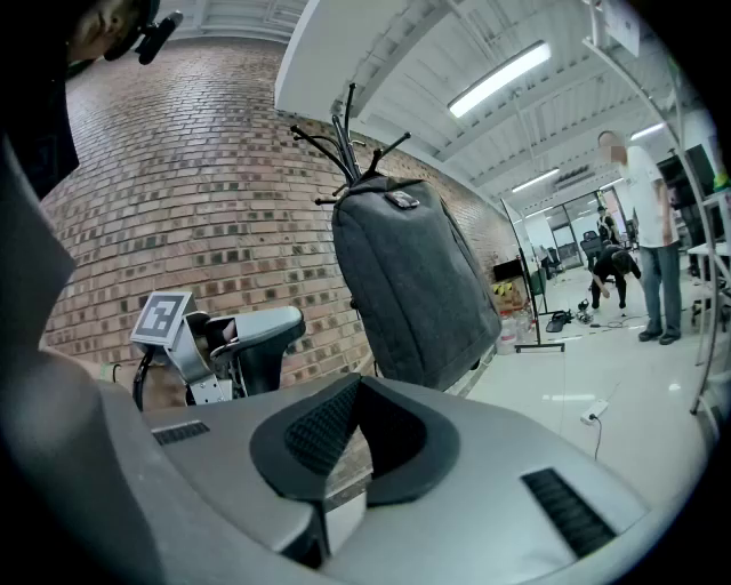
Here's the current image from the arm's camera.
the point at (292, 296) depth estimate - 706 millimetres
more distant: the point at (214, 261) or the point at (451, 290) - The point at (214, 261)
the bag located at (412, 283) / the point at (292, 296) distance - 587 millimetres
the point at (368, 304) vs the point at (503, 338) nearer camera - The point at (368, 304)
